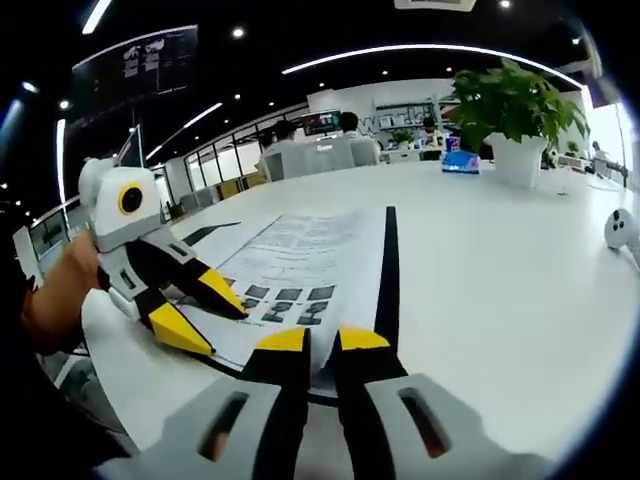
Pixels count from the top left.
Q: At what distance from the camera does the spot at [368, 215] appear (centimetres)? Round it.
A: Close to 31 cm.
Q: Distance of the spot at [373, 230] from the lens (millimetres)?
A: 252 mm from the camera.
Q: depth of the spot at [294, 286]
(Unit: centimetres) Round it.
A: Somewhere near 17 cm.
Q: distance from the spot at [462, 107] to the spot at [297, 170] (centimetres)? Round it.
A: That's roughly 107 cm.
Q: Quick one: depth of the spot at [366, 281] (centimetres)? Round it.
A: Around 16 cm.
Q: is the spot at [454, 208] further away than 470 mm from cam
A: Nope.
